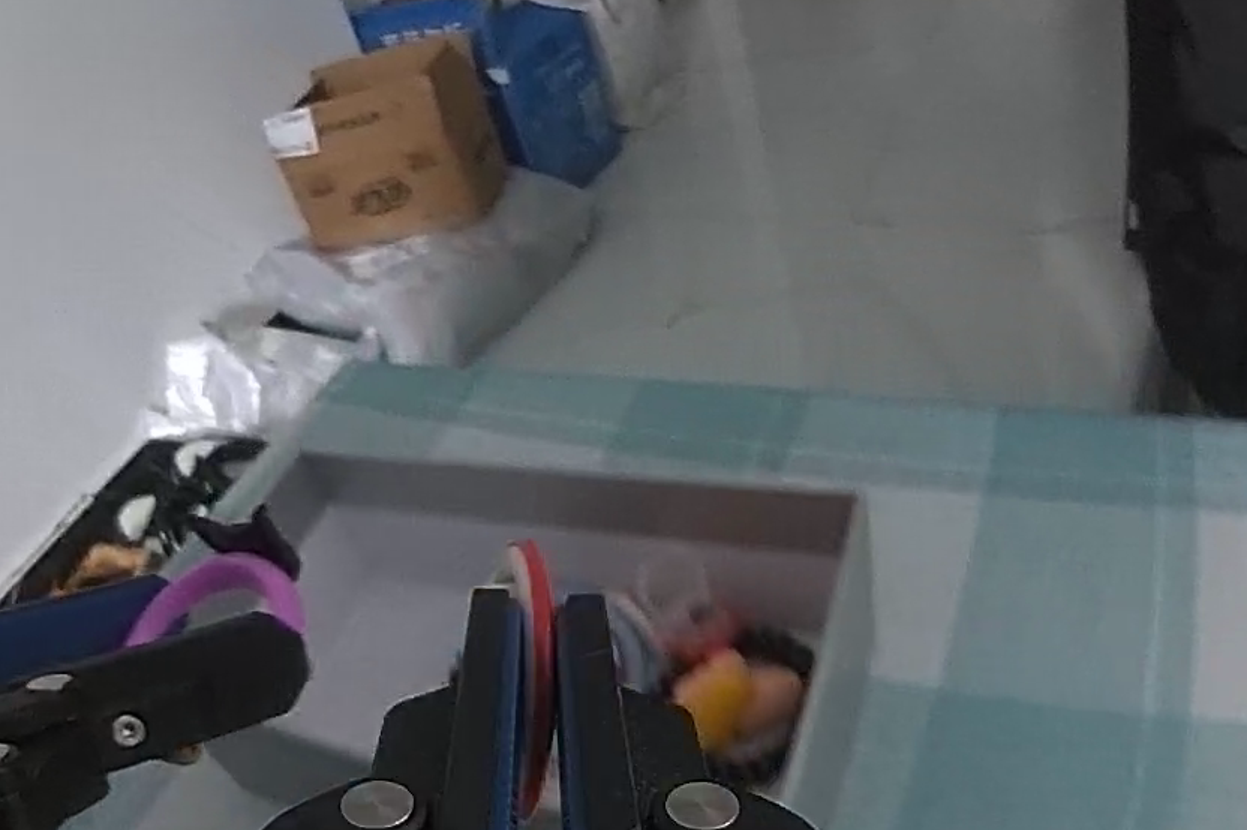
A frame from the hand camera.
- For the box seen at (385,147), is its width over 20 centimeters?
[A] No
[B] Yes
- [B]
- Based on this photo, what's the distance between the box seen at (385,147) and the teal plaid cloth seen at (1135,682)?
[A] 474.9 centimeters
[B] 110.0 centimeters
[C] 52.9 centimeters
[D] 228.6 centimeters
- [B]
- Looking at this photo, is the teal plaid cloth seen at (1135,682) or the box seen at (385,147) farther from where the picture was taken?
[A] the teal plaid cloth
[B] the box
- [B]
